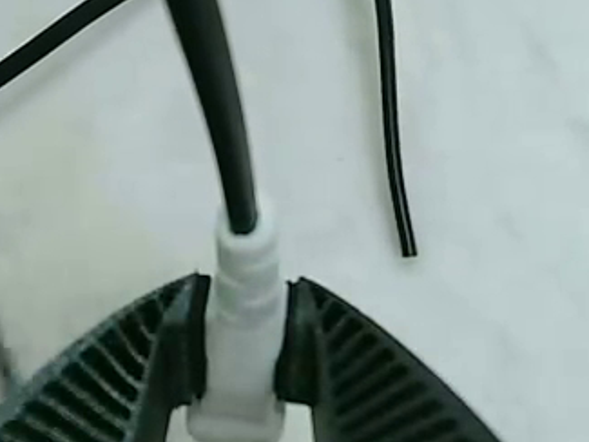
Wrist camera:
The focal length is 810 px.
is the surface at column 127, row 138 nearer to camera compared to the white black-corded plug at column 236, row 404 no
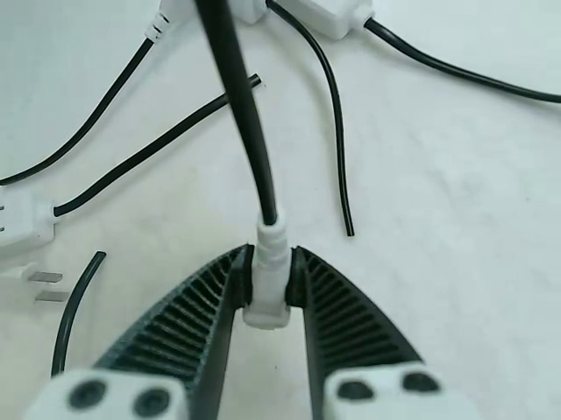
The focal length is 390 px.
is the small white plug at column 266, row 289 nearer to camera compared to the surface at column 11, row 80 yes
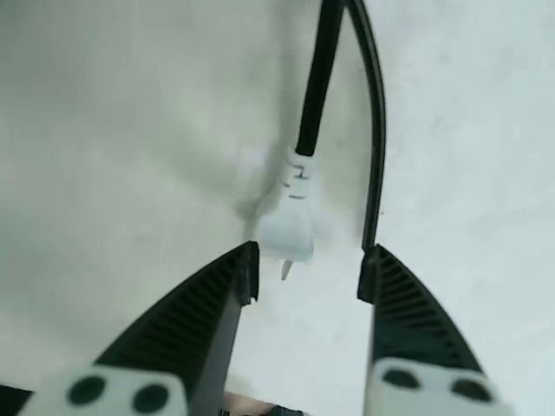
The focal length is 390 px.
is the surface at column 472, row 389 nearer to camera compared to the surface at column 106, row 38 yes
